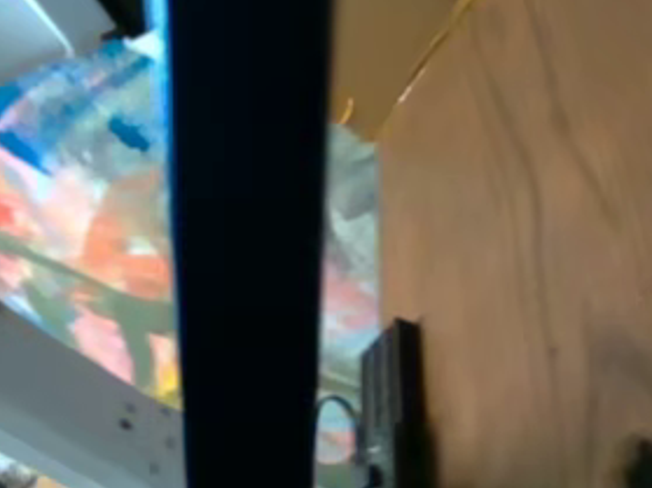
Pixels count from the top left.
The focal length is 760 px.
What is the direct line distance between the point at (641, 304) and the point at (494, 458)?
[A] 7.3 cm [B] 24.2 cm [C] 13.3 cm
[C] 13.3 cm
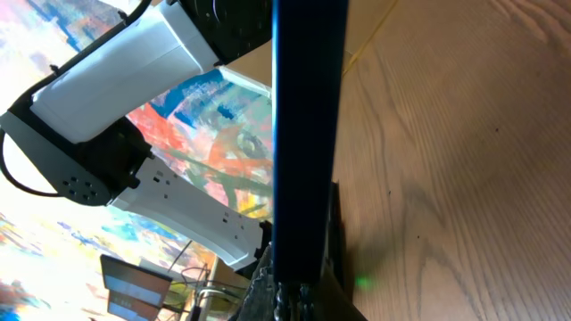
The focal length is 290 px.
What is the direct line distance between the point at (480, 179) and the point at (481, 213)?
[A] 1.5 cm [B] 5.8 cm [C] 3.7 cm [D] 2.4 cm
[C] 3.7 cm
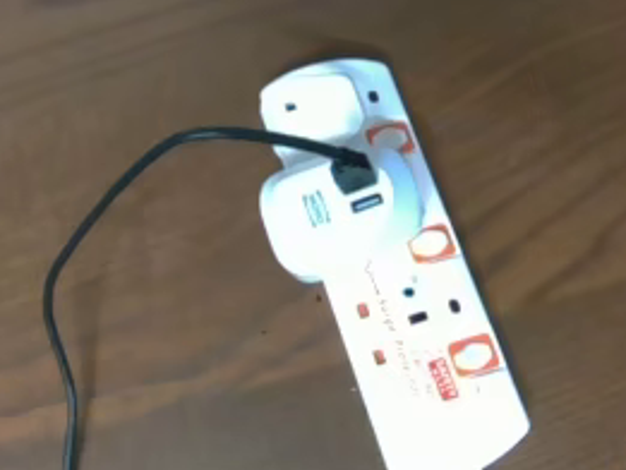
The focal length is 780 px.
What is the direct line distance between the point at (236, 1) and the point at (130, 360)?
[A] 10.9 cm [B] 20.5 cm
[B] 20.5 cm
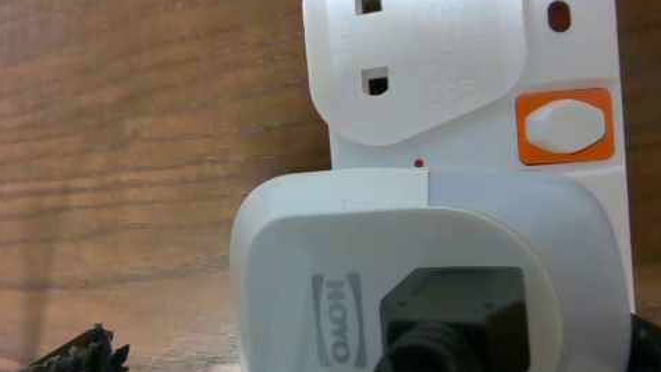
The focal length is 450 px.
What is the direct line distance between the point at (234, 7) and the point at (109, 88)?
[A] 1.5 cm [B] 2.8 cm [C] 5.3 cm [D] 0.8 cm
[C] 5.3 cm
